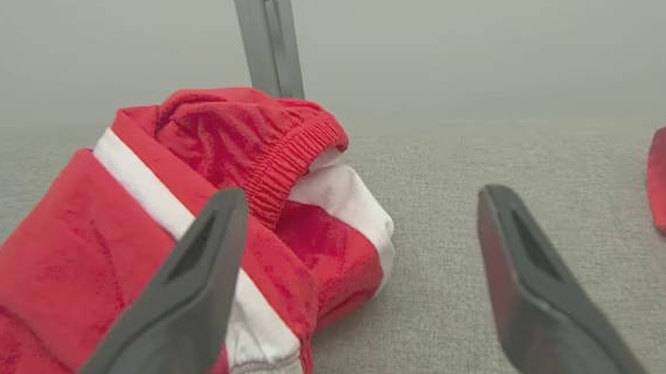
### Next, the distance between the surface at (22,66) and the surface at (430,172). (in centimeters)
Around 73.5 cm.

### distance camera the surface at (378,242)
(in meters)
Around 0.232 m.

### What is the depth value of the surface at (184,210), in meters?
Around 0.189 m.

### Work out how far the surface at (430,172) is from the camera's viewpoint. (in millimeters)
Around 366 mm.

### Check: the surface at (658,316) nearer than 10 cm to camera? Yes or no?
No.

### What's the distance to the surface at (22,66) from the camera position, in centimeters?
Around 85.1 cm.

